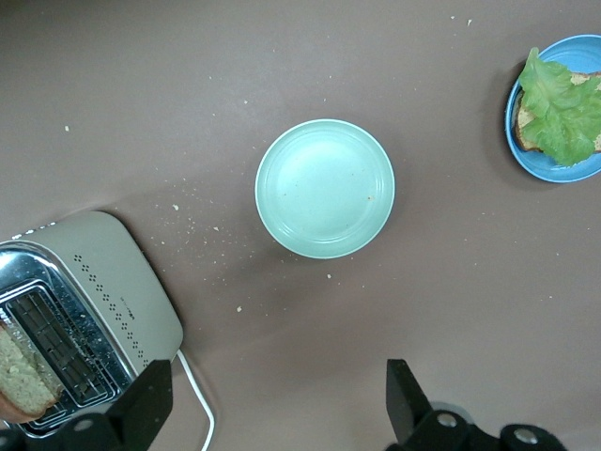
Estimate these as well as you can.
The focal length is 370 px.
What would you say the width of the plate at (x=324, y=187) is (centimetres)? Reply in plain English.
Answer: Approximately 19.7 cm.
